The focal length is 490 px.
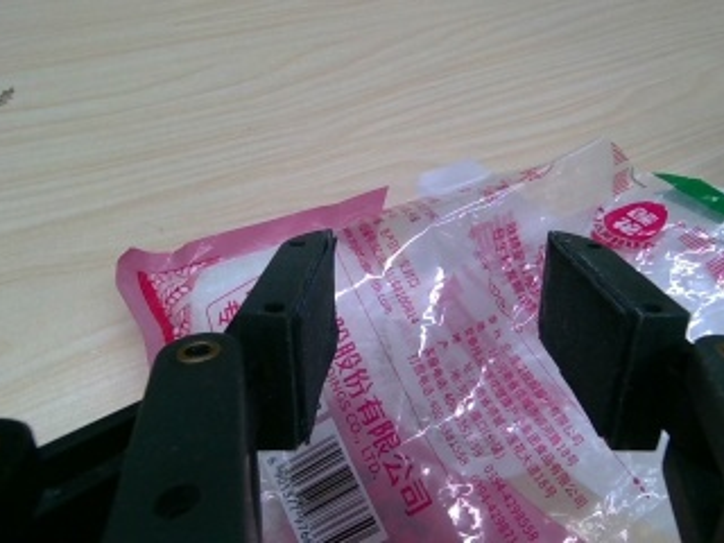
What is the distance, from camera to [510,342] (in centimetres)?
15.0

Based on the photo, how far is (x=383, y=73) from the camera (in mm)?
286

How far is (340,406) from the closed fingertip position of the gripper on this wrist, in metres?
0.051

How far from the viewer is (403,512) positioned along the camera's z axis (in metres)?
0.128

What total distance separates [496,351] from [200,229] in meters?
0.135

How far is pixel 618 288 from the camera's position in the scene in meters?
0.080

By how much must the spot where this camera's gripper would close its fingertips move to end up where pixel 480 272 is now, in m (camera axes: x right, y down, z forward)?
(0.018, -0.002, 0.046)

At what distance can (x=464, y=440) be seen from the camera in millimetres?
135

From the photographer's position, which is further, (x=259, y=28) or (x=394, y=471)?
(x=259, y=28)

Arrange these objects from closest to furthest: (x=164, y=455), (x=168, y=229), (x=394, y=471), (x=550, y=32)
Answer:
1. (x=164, y=455)
2. (x=394, y=471)
3. (x=168, y=229)
4. (x=550, y=32)

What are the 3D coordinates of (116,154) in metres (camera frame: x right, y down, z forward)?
(-0.113, -0.054, 0.238)

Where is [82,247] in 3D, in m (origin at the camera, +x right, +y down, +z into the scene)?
(-0.112, -0.010, 0.208)

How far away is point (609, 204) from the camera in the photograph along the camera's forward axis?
0.176 metres

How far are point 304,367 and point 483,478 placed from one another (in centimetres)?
7.6

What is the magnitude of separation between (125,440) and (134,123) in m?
0.215

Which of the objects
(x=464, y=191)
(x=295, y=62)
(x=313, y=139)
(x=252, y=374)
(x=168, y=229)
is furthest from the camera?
(x=295, y=62)

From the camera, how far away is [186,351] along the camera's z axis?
0.251 feet

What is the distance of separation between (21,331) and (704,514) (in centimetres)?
20.9

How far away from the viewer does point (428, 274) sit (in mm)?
152

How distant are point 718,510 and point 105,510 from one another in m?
0.080

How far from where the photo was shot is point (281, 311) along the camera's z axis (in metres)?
0.081

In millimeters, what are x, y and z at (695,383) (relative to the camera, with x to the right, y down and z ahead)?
(48, 16, 66)

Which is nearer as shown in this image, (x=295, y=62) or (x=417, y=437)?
(x=417, y=437)

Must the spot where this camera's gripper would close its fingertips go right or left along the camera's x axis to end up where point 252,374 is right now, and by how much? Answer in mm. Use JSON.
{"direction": "left", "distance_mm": 38}

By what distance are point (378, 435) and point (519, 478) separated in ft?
0.131

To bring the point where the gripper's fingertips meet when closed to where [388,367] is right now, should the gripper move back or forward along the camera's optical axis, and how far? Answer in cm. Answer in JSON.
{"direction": "forward", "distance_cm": 3.0}

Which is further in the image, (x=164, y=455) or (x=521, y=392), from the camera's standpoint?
(x=521, y=392)
